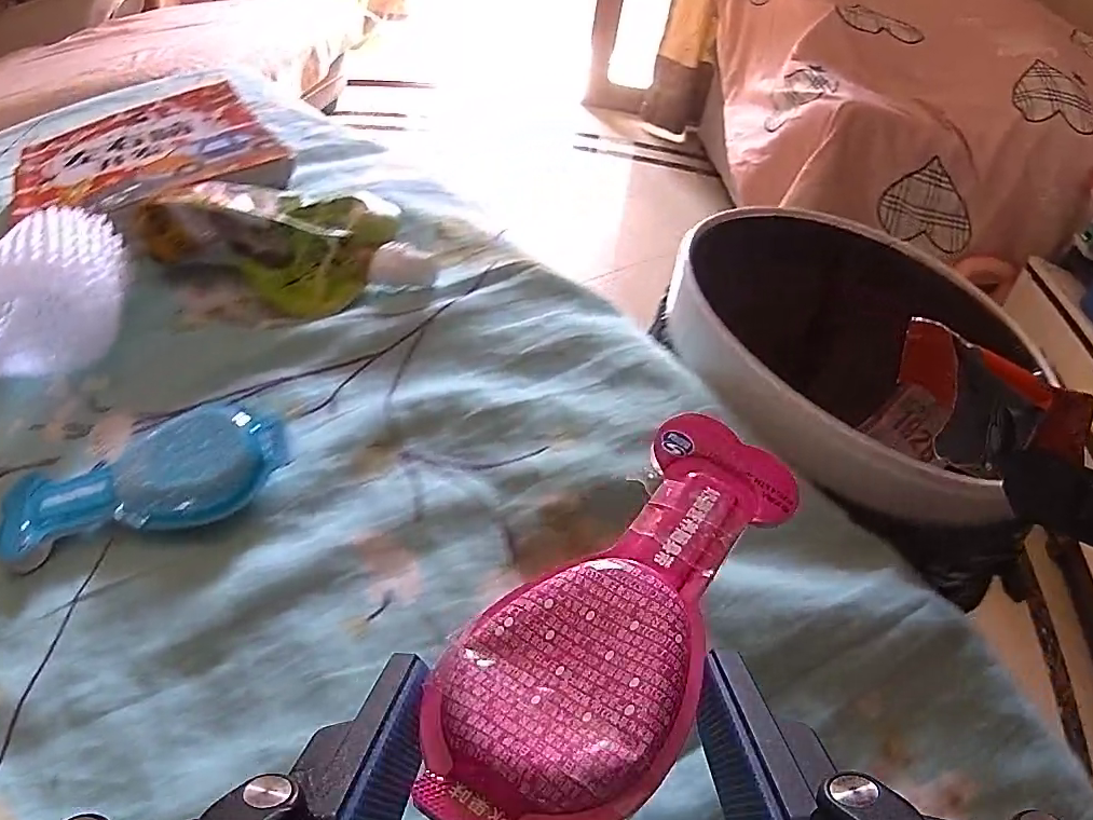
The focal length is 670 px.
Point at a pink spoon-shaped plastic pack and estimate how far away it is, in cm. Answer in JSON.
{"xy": [557, 711], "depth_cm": 10.3}
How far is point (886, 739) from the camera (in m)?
0.162
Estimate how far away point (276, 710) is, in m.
0.151
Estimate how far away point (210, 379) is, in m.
0.222
